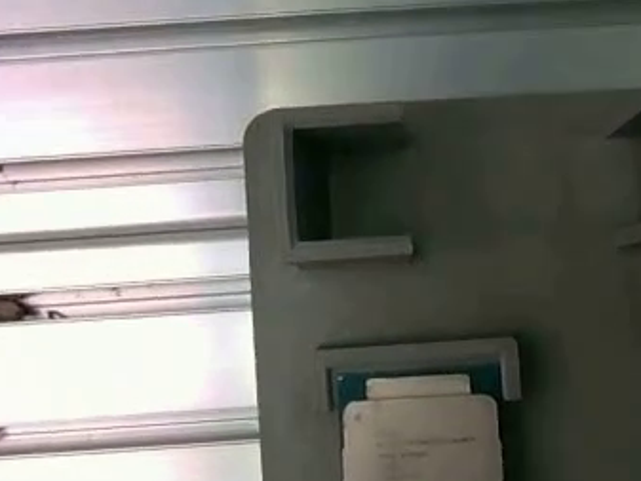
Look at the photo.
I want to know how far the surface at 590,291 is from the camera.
approx. 8.4 in
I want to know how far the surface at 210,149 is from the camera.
approx. 9.2 in
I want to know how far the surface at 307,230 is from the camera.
approx. 7.7 in
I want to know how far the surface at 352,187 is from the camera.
approx. 8.8 in
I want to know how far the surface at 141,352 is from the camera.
approx. 9.2 in
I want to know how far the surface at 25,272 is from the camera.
approx. 9.5 in
